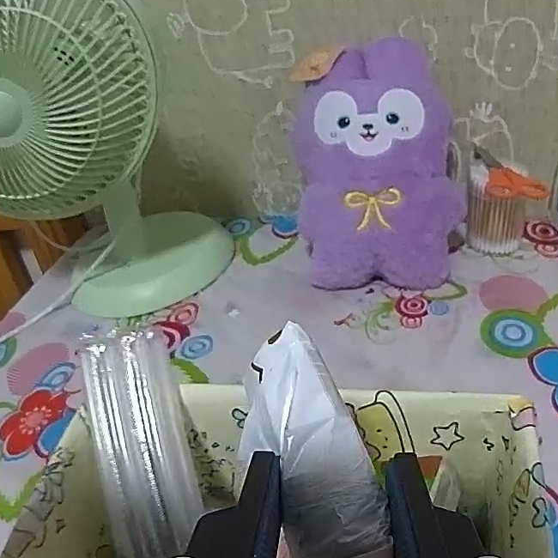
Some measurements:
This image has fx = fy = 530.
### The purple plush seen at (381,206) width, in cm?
11.9cm

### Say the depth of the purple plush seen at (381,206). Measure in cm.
40.1cm

